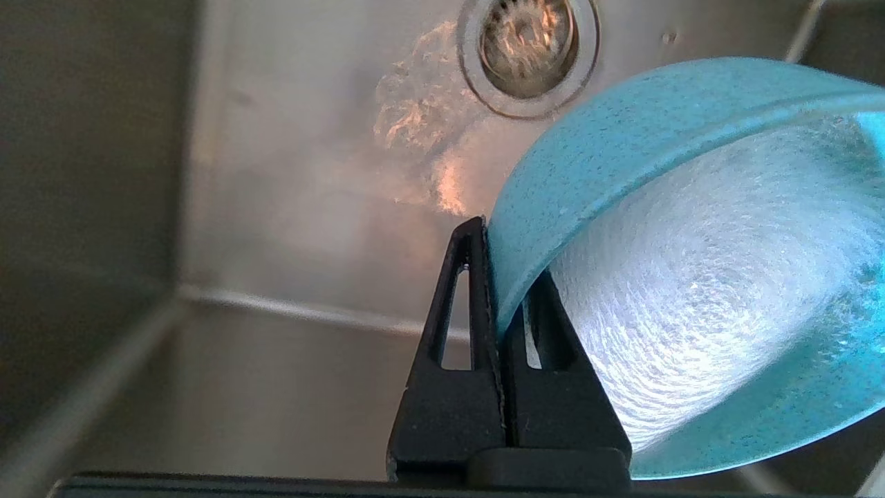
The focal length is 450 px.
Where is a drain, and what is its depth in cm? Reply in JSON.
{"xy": [527, 39], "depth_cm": 36.0}
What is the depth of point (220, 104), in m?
0.336
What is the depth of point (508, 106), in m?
0.376
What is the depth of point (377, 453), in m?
0.321
